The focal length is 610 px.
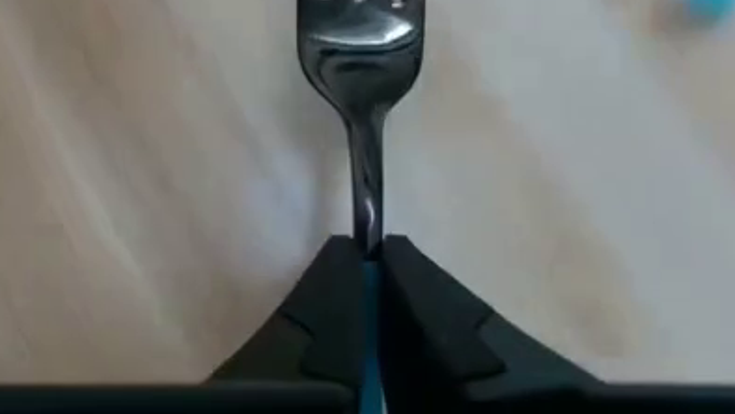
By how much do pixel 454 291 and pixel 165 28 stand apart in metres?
0.094

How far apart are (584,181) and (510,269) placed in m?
0.030

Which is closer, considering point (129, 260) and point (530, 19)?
point (129, 260)

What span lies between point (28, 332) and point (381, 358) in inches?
2.87

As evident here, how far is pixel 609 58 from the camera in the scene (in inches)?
6.37

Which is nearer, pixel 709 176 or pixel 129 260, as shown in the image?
pixel 129 260

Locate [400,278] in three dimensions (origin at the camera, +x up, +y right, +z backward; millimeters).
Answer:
(-10, 4, -88)

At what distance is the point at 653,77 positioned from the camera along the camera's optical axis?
0.164m

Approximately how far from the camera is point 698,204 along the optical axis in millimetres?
158

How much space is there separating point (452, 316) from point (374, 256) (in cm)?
2.7

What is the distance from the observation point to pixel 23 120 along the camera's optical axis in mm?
124

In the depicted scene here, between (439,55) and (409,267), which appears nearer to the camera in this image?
(409,267)

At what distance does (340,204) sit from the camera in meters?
0.137

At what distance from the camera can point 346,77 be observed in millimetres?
113

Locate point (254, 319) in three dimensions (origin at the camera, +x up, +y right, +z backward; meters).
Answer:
(-0.023, -0.024, -0.128)

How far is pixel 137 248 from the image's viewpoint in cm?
12.5

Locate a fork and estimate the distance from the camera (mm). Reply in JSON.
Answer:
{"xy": [362, 28], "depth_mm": 113}

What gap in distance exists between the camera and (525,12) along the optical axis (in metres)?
0.159
